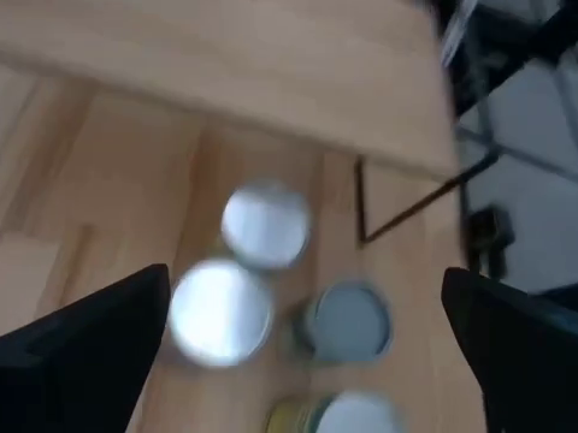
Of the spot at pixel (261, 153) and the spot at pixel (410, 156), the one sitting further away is the spot at pixel (261, 153).
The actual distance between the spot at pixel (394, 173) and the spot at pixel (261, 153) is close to 173 mm.
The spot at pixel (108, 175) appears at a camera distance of 353 mm.
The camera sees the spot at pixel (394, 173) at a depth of 490 mm.
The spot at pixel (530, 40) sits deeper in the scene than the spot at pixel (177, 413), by 421 mm.
